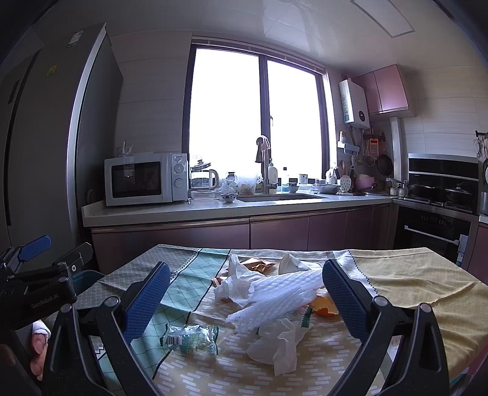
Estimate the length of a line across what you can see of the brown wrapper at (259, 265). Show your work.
Real span ≈ 6.4 cm
Edges: (243, 261), (269, 268)
Apparent span = √((269 − 243)² + (268 − 261)²) = 27 px
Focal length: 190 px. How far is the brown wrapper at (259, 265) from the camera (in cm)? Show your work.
Depth = focal length × real span ÷ apparent span = 190 × 6.4 ÷ 27 = 45.0 cm
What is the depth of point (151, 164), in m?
0.82
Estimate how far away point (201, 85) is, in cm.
127.9
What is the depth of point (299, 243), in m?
0.96
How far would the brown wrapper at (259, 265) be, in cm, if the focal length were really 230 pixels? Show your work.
Depth = focal length × real span ÷ apparent span = 230 × 6.4 ÷ 27 = 54.5 cm
